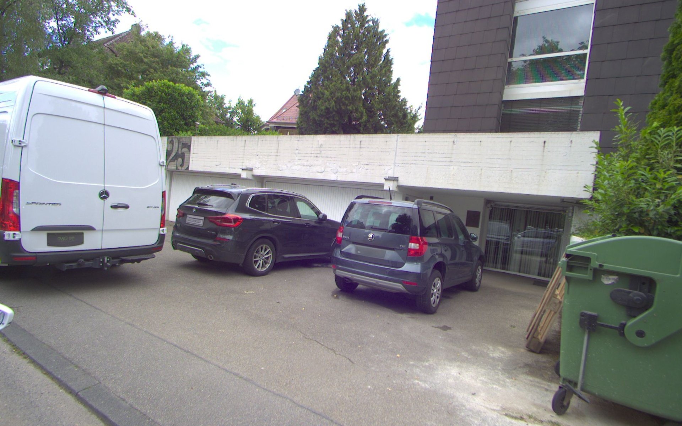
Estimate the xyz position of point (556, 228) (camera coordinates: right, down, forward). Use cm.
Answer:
(607, 17, 994)

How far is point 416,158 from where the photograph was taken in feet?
29.6

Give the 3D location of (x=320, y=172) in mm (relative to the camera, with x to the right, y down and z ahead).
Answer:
(-675, -1463, 10634)

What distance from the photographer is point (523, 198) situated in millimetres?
8622

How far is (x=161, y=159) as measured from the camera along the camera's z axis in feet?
17.8

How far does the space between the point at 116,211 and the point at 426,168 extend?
6750mm

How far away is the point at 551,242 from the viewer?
33.1 ft

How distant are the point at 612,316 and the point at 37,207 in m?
5.89

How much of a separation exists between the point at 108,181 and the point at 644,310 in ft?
19.3

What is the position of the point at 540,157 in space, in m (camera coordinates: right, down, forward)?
(4.31, -1.37, 7.62)

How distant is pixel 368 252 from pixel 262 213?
2.41 meters

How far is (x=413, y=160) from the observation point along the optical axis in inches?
358

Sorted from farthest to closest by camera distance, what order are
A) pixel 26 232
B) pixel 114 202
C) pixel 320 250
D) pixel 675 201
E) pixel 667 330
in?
pixel 320 250 > pixel 114 202 > pixel 26 232 > pixel 675 201 > pixel 667 330

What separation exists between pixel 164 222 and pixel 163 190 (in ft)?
1.65

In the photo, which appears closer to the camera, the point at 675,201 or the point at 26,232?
the point at 675,201

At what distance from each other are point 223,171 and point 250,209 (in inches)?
282

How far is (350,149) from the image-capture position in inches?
397

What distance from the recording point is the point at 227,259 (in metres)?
6.09

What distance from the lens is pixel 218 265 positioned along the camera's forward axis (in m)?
7.27

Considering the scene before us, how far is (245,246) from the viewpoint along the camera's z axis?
621cm

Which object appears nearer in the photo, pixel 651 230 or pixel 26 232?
pixel 651 230

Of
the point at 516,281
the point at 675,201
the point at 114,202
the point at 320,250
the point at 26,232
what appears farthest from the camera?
the point at 516,281

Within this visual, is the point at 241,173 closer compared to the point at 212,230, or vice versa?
the point at 212,230
